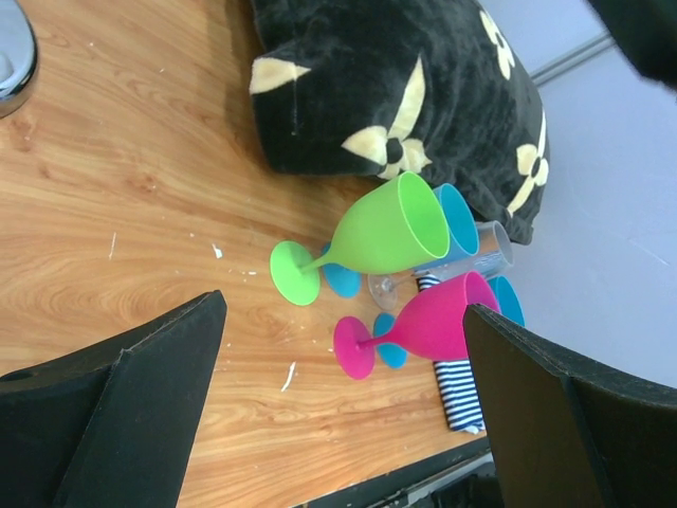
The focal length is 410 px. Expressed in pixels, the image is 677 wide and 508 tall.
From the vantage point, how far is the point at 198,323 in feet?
0.41

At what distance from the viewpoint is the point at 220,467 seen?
317 millimetres

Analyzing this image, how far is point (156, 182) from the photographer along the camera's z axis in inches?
14.10

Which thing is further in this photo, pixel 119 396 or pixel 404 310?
pixel 404 310

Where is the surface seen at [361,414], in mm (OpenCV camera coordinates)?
(18, 176, 464)

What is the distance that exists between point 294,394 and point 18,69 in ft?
1.10

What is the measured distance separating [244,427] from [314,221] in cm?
25.8

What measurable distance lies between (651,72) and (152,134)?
0.39 metres

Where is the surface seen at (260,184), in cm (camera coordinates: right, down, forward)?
(-9.4, -8.2, 46.3)

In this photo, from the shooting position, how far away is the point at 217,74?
18.37 inches

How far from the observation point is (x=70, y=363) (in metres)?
0.08

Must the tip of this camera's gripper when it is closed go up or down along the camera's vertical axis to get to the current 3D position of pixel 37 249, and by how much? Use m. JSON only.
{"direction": "up", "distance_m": 0.024}

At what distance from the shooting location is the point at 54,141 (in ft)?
0.99

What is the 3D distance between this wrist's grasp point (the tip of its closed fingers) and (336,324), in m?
0.34

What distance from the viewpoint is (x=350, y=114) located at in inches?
15.98

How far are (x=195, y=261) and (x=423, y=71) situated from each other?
30.9 centimetres

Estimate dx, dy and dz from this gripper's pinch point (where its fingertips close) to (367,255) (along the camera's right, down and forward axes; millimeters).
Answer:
(21, -20, 217)

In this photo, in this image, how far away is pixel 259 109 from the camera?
1.340ft

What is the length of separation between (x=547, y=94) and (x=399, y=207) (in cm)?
77.5

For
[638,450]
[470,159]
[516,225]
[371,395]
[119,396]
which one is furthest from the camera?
[516,225]

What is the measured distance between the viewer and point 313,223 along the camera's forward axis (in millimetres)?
514

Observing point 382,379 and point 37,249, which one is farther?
point 382,379

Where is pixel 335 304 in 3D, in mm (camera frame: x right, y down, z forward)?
(-11, 55, 494)

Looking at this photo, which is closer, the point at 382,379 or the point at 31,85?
the point at 31,85

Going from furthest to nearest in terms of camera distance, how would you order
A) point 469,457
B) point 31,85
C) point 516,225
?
point 516,225, point 469,457, point 31,85

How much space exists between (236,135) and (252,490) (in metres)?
0.35

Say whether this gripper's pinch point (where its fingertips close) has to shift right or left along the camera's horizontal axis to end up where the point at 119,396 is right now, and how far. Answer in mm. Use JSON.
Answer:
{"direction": "left", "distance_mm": 45}
